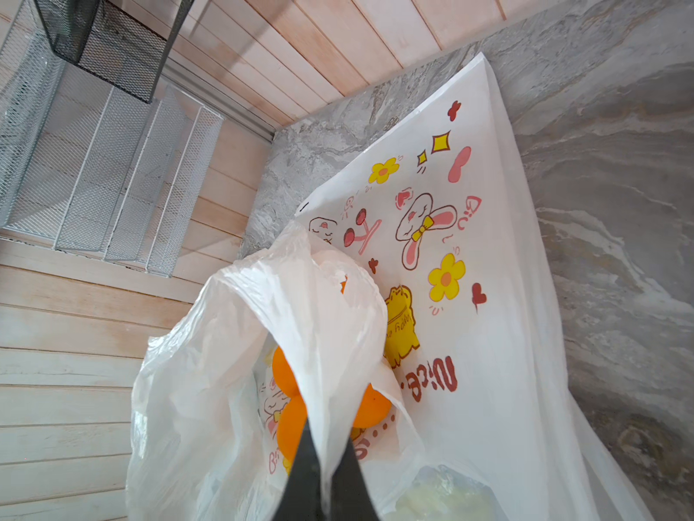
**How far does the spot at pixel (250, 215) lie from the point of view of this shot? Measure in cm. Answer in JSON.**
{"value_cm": 74.6}

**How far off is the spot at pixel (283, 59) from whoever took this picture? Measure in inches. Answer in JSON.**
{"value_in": 19.2}

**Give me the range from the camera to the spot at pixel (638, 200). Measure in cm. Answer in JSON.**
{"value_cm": 20.2}

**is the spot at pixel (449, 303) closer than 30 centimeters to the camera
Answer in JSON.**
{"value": true}

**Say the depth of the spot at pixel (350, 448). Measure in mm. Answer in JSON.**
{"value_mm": 74}

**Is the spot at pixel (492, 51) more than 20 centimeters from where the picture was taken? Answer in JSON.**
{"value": true}

